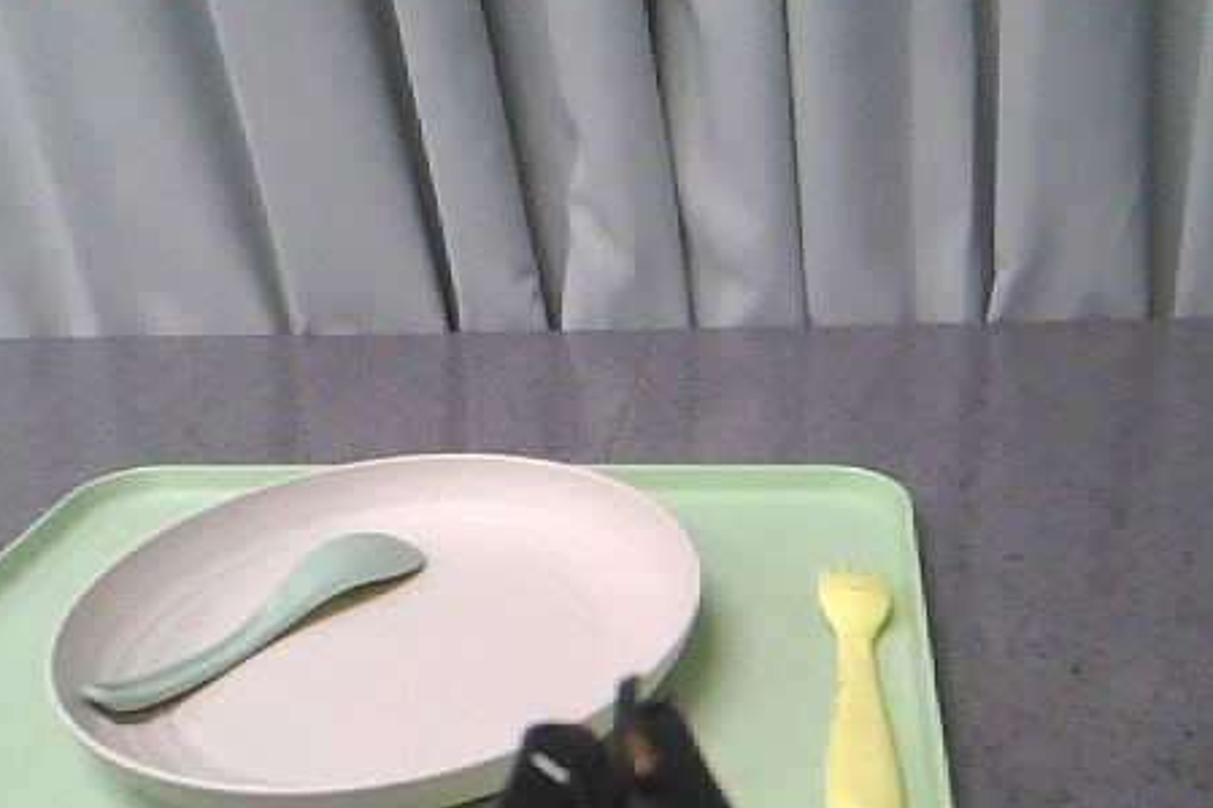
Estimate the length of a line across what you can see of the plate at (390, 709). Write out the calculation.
Physical span ~ 21.7 cm
Edges: (67, 726), (694, 552)
Apparent span = sqrt((694 - 67)**2 + (726 - 552)**2) = 651 px
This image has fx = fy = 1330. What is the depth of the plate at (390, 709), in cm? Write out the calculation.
Depth = focal length * physical span / apparent span = 1330 * 21.7 / 651 = 44.3 cm
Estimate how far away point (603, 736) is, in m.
0.381
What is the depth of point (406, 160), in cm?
79.8
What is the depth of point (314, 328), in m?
0.849
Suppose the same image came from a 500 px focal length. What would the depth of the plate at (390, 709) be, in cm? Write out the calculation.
Depth = focal length * physical span / apparent span = 500 * 21.7 / 651 = 16.7 cm
